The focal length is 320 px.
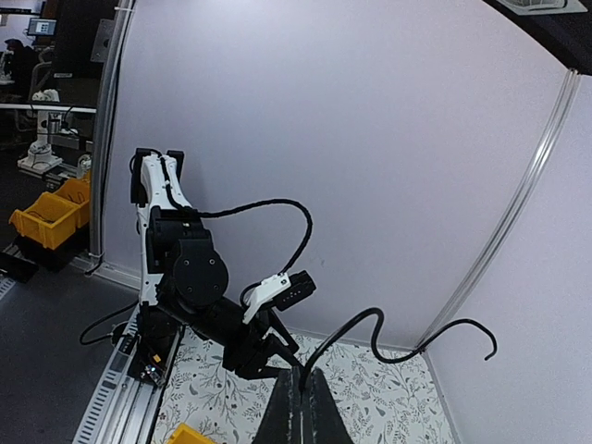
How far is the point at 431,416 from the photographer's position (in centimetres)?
66.1

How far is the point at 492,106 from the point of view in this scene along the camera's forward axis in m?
0.606

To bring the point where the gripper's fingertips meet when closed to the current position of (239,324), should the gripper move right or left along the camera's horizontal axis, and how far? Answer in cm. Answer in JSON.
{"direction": "left", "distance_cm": 7.1}

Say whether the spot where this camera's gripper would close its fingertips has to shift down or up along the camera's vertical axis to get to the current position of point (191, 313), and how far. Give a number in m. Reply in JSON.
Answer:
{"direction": "down", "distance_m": 0.052}

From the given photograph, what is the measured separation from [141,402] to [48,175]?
100.0 centimetres

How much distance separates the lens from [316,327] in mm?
884

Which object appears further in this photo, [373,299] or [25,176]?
[25,176]

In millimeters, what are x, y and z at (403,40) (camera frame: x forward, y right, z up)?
(546, 216, 365)

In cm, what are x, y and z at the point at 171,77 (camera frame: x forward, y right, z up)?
(56.7, -25.8, 29.2)

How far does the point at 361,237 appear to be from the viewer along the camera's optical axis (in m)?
0.753

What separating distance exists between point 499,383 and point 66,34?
1.340 meters

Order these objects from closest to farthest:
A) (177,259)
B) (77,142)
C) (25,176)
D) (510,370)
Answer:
(177,259) → (510,370) → (77,142) → (25,176)

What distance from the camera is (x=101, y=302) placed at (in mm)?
655

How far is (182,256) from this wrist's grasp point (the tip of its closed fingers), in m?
0.227

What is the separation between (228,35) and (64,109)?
0.491 m

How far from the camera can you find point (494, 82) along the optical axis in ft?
1.900

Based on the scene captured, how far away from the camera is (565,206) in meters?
0.553

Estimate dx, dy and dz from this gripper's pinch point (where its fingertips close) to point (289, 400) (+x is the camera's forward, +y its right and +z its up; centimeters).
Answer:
(-2.0, -0.3, 0.5)

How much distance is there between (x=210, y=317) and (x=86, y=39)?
2.394ft

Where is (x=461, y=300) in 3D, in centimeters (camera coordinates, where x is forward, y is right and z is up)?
(82.7, 48.4, -23.8)

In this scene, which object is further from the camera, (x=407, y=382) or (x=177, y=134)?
(x=407, y=382)

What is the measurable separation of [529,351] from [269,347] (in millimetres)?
611

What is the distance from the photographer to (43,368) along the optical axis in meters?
0.440

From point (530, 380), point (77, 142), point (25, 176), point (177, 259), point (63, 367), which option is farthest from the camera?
point (25, 176)

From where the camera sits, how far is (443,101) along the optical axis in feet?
1.982

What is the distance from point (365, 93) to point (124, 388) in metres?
0.769

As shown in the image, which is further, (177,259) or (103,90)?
(103,90)
